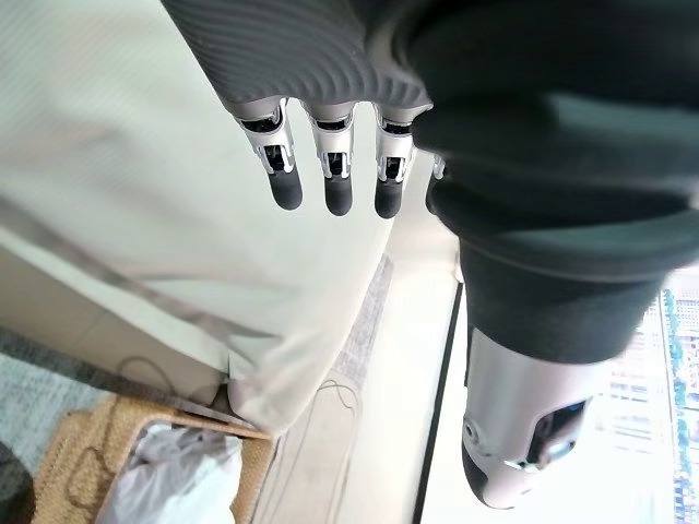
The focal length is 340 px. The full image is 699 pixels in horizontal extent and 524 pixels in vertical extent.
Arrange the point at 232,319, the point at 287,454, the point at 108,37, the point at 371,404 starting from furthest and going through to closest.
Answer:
the point at 371,404, the point at 287,454, the point at 232,319, the point at 108,37

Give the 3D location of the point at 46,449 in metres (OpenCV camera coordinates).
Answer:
(-0.495, 0.262, 0.540)

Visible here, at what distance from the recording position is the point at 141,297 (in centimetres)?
41.1

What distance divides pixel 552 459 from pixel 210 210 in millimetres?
327

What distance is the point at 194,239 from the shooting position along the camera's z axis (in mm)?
336

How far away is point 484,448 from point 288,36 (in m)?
0.095

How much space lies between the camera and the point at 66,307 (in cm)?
36.9

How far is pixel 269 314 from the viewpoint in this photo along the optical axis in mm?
438

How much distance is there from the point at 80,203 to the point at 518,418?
0.353 m

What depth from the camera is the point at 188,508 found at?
488 mm

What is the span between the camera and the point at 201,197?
0.311 metres

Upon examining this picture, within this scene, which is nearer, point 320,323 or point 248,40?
point 248,40

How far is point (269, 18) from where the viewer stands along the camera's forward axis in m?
0.063

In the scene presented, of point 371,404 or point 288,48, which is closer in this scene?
point 288,48

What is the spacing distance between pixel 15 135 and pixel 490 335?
0.337 m

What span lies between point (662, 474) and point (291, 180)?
2074 millimetres

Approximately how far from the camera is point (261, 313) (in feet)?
1.424

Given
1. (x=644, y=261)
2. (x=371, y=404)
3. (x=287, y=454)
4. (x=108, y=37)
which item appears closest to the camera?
(x=644, y=261)

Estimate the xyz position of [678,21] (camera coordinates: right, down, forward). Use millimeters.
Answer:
(35, -29, 37)

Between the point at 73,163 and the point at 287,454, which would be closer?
the point at 73,163

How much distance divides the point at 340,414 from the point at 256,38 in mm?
1323

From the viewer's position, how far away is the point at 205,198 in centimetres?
31.4

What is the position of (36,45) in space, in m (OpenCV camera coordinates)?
(-0.205, -0.153, 0.213)
